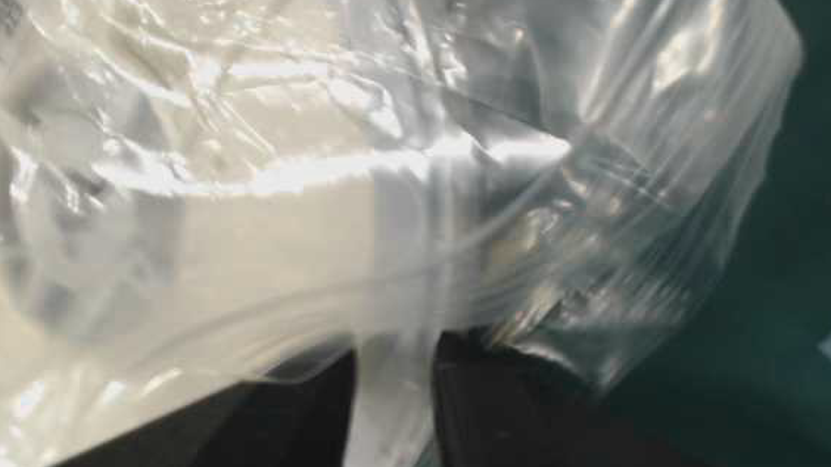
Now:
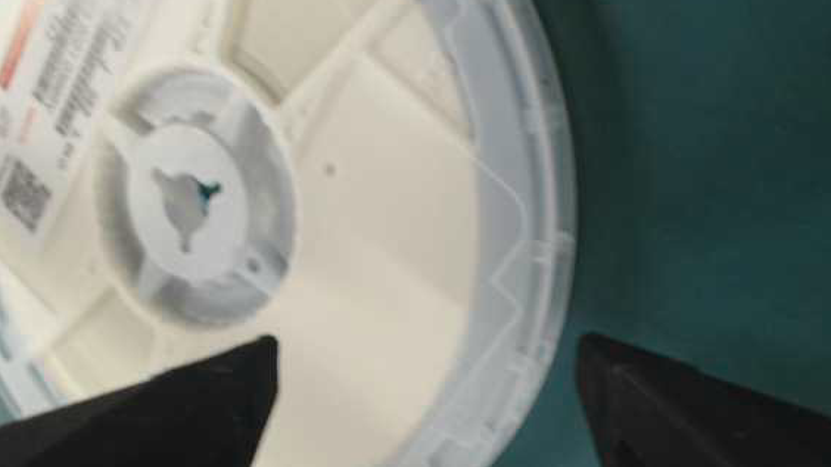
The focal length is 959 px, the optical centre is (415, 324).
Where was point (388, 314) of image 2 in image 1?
out of view
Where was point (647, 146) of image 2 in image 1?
out of view
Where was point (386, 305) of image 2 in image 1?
out of view
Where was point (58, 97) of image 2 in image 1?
out of view
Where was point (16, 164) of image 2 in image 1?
out of view
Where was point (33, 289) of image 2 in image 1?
out of view
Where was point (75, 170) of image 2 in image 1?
out of view
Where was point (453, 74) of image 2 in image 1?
out of view
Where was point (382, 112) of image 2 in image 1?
out of view
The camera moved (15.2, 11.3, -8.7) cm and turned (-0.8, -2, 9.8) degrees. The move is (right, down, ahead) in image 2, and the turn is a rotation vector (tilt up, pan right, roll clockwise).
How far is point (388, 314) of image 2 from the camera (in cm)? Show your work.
Same point in image 1: out of view, so can't triangulate
Depth by eye ≈ 20.1 cm
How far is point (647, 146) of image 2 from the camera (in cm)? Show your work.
Same point in image 1: out of view, so can't triangulate
Depth by eye ≈ 17.2 cm
